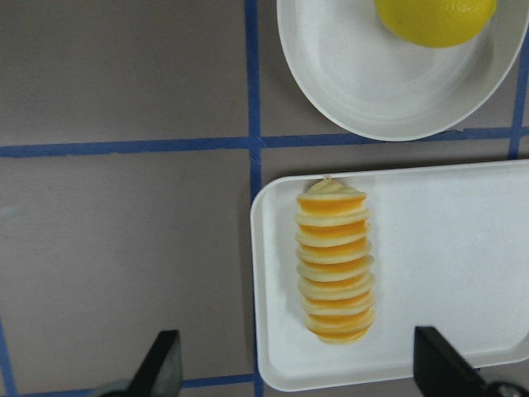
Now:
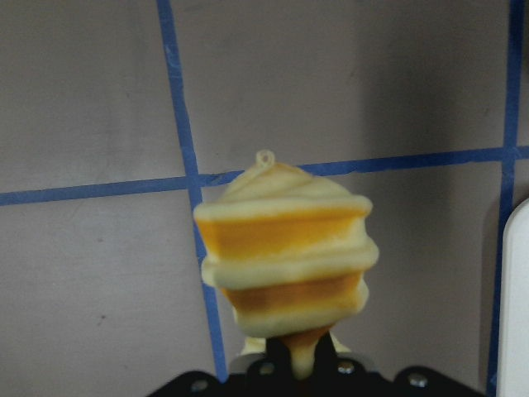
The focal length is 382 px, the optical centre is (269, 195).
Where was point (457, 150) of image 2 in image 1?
[208, 136]
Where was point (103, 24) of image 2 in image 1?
out of view
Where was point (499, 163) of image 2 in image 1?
[247, 150]
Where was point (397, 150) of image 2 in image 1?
[153, 133]
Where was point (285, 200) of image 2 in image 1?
moved
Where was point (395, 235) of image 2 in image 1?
[159, 211]
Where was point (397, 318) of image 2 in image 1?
[168, 288]
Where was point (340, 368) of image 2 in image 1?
on the gripper
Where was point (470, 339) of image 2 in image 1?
[236, 308]
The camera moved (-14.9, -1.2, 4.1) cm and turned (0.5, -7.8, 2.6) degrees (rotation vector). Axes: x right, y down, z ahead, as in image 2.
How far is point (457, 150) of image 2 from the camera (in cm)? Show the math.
Match in image 1: (208, 136)
Lens distortion: small
With the camera's turn undone = (208, 136) rotated by (-0.5, 7.8, -2.6) degrees = (258, 142)
Parallax in x = 258 - 457 = -199 px
Pixels from centre = 258 - 269 = -11 px
Depth = (focal length × move right - pixels from centre × move ahead) / parallax = (382 × (-14.9) - (-11) × 4.1) / (-199) = (-5691.8 - (-45.1)) / (-199) = -5646.7 / (-199) = 28.4 cm
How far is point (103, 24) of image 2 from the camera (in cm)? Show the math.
Match in image 1: out of view, so can't triangulate
Estimated depth ≈ 26.5 cm
